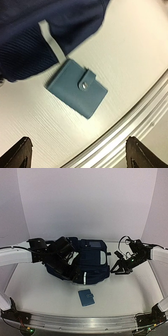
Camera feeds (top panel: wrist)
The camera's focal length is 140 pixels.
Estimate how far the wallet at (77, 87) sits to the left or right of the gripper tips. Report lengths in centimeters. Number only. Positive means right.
-0.8

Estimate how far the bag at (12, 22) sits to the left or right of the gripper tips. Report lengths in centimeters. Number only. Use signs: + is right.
-7.0

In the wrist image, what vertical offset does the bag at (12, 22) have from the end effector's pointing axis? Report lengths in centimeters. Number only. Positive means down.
-7.5

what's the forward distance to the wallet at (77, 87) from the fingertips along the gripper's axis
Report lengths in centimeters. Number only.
16.9

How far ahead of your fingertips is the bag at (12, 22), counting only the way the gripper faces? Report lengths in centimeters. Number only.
7.7

